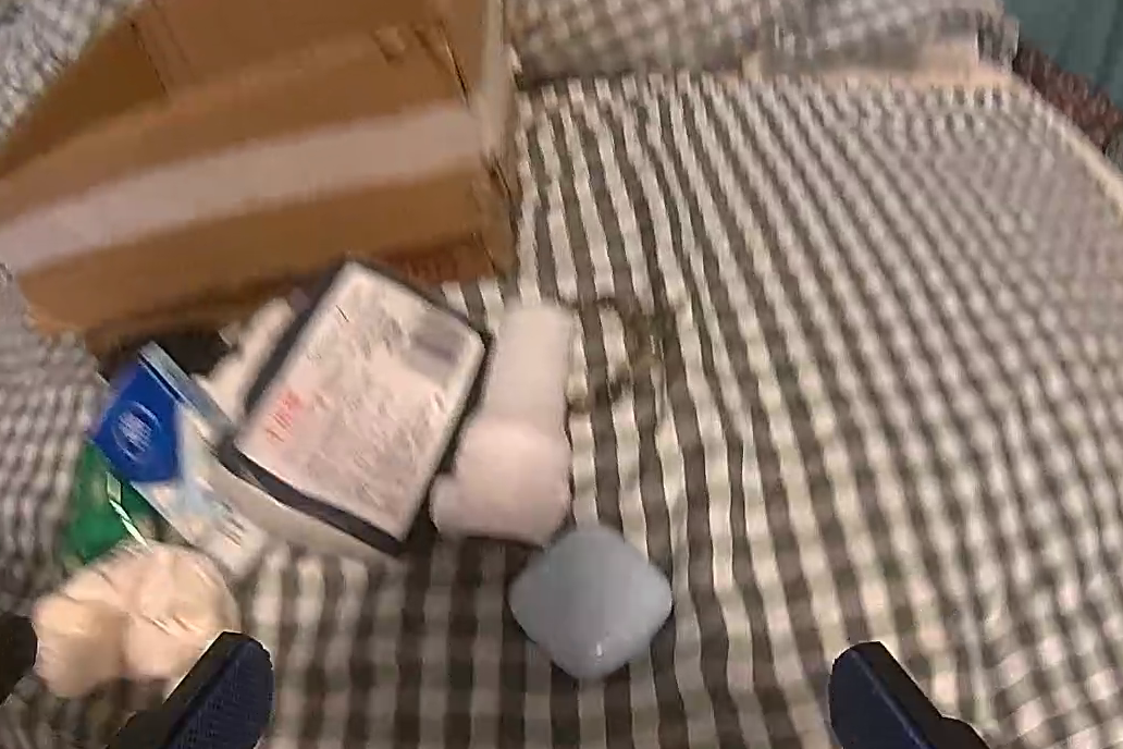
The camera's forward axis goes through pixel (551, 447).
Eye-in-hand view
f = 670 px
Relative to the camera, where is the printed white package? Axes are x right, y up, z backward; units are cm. (-6.8, 0.8, -23.2)
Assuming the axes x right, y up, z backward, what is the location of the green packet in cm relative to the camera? (-20.2, -3.4, -24.8)
